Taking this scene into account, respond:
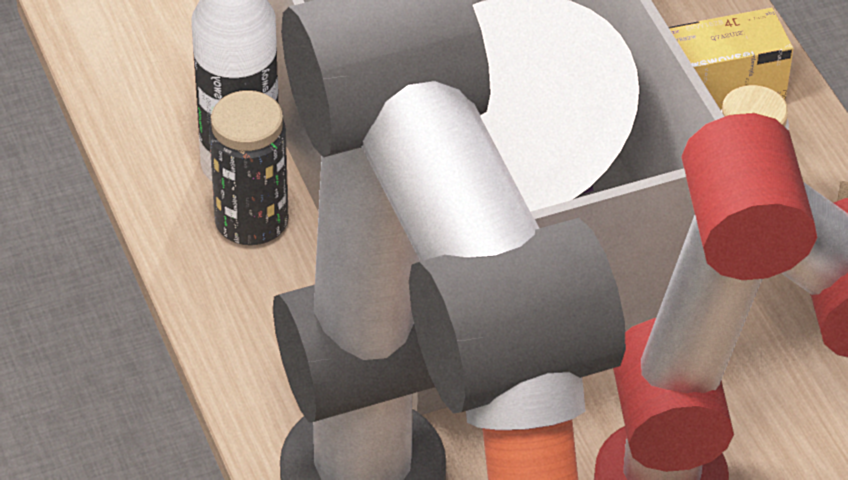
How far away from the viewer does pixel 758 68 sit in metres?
2.709

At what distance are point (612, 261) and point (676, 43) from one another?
20.9 cm

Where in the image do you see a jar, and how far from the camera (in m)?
(249, 168), 2.545 m

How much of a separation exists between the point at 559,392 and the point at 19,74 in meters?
2.230

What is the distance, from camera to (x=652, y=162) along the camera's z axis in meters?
2.621

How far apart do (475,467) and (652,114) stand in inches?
14.64

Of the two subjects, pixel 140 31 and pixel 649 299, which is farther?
pixel 140 31

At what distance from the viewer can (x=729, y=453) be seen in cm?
247.8

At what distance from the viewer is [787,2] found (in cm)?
415.2

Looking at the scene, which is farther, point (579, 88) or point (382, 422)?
point (579, 88)

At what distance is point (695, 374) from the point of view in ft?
7.466

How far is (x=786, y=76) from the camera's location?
2.729 meters

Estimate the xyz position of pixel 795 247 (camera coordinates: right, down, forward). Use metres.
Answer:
(0.281, 0.006, 2.151)

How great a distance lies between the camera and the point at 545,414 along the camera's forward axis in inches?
75.97

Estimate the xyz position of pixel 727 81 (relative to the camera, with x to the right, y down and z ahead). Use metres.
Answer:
(0.289, -0.151, 2.711)

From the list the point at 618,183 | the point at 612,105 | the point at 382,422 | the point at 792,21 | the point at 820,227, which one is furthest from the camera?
the point at 792,21

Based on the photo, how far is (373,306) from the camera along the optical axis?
219.0cm

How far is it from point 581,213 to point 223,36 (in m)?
0.381
